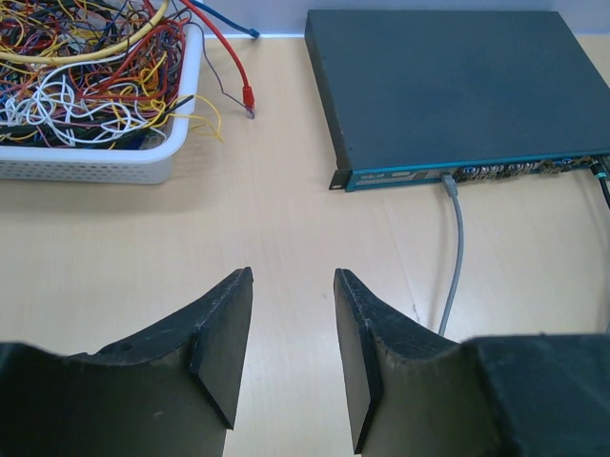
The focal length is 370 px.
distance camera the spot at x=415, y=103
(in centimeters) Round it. Maybe 50 centimeters.
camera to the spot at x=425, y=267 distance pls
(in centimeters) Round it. The camera is 44 centimeters from the spot at x=425, y=267.
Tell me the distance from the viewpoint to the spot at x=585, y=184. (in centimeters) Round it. Close to 53 centimeters.
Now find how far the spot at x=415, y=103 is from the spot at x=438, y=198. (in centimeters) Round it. I'd say 13 centimeters.
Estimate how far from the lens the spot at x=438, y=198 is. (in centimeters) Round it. Approximately 49 centimeters.
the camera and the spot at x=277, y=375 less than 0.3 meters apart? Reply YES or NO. NO
